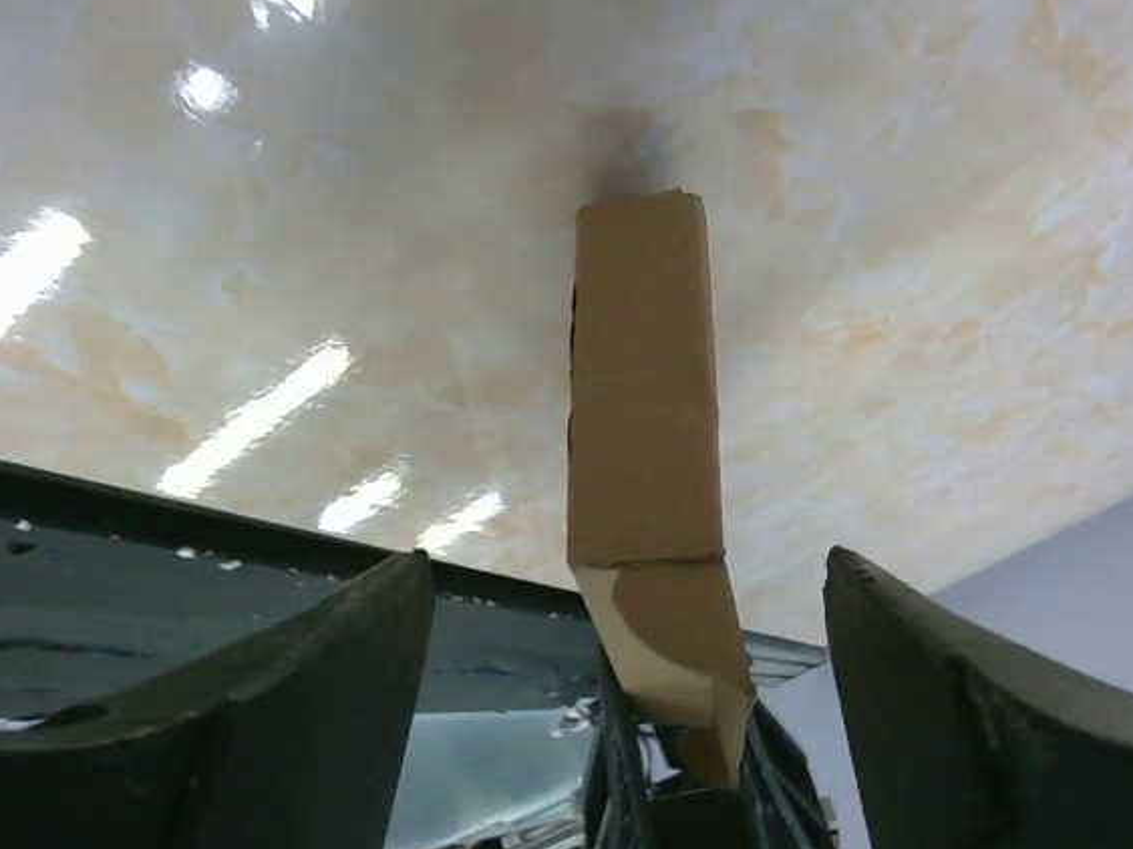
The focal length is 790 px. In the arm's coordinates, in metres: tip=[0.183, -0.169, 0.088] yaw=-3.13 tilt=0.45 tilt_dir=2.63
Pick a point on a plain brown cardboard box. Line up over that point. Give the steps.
Plain brown cardboard box: at (644, 522)
Where the gripper would land: (494, 274)
Error right in the picture: about 0.003 m
Error up in the picture: about 0.023 m (measured in the arm's xy plane; from this camera angle, the point appears below the landing spot)
Picture right, in the arm's axes = (cos(yaw), sin(yaw)) = (cos(-3.13), sin(-3.13)) = (-1.000, -0.012)
Picture up, in the arm's axes = (-sin(yaw), cos(yaw)) = (0.012, -1.000)
Move = error right * picture right + error up * picture up = 0.003 * (-1.000, -0.012) + 0.023 * (0.012, -1.000) = (-0.003, -0.023) m
Target = tip + move = (0.183, -0.169) + (-0.003, -0.023) = (0.180, -0.192) m
Length of the move = sqrt((-0.003)^2 + (-0.023)^2) = 0.023 m
Lined up before moving (within 0.02 m)? 0.023 >= 0.02, so no
